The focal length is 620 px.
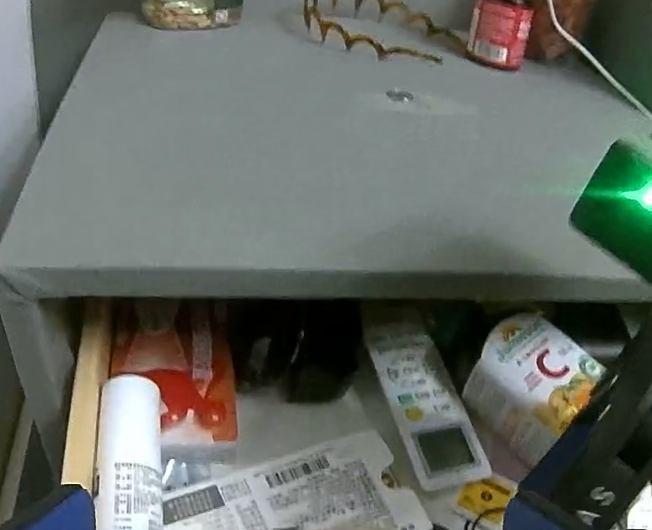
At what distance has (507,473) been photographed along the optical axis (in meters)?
0.368

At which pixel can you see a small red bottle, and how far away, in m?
(500,17), 0.596 m

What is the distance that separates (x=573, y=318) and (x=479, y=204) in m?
0.089

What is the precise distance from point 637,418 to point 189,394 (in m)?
0.261

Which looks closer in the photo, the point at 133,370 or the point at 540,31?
the point at 133,370

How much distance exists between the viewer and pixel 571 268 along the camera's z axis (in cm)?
34.6

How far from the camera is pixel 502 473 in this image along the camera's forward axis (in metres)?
0.370

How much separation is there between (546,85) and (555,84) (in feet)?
0.058

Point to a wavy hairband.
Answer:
[355, 39]

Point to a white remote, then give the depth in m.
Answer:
[425,399], 0.395 m

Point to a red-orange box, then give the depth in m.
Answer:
(188, 371), 0.375 m

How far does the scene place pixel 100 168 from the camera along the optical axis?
361 millimetres

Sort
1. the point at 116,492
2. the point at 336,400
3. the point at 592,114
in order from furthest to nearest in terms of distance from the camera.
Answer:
the point at 592,114, the point at 336,400, the point at 116,492

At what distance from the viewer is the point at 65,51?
64.7cm

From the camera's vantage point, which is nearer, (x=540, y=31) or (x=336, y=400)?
(x=336, y=400)

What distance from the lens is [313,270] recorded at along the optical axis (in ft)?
1.016

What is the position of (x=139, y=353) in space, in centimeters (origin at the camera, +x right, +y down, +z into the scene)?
(-11.3, 5.2, 37.2)

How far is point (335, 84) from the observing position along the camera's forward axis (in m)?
0.507

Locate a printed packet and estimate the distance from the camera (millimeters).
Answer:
[305, 489], 347 millimeters

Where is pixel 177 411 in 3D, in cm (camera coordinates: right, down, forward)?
(-8.6, 8.4, 35.6)

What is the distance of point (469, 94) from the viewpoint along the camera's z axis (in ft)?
1.792

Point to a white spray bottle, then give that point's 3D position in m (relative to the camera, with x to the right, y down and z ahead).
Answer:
(128, 489), at (-0.099, 0.110, 0.293)

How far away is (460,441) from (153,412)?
0.185 metres
